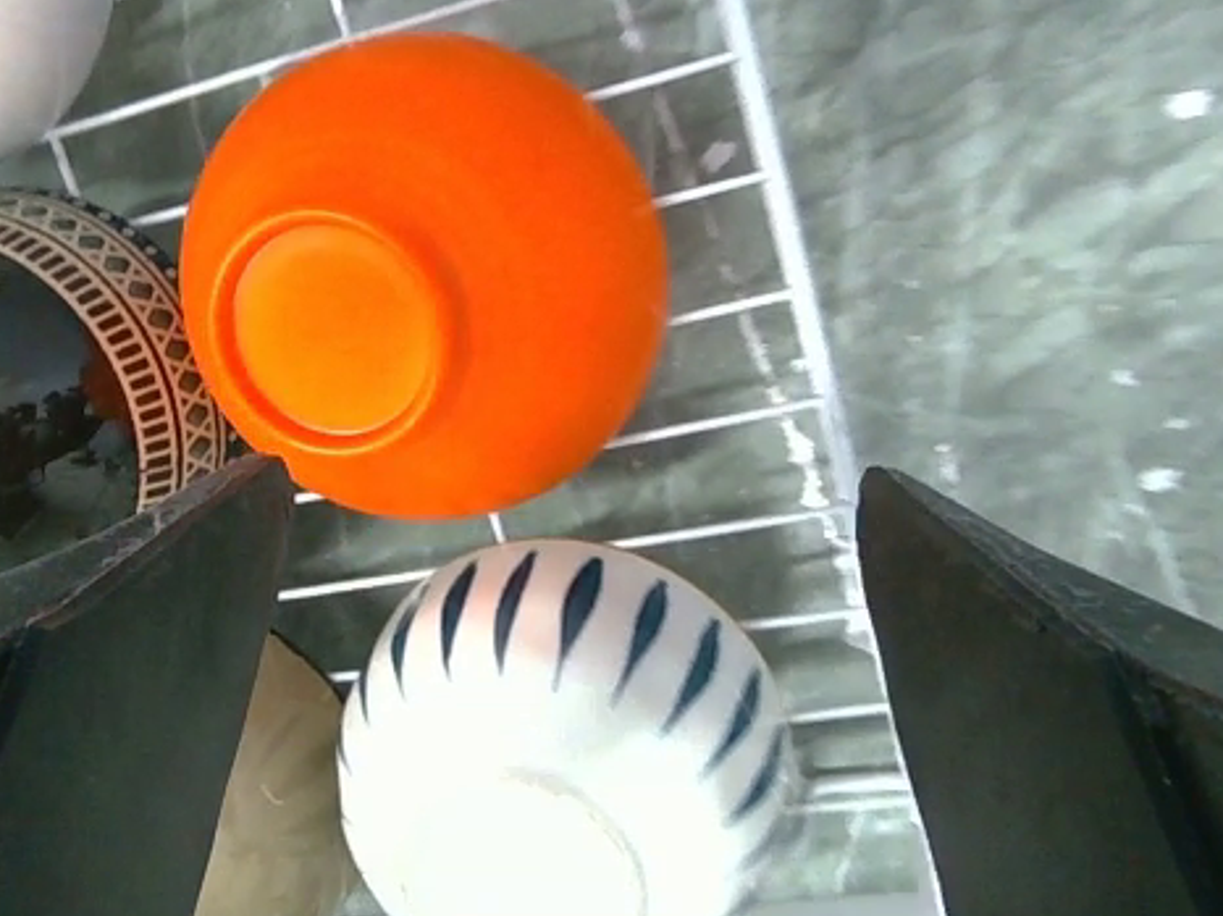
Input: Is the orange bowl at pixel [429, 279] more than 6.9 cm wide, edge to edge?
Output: yep
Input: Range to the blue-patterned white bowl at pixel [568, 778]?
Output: 21.2 cm
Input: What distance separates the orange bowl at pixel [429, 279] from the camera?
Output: 18.5 cm
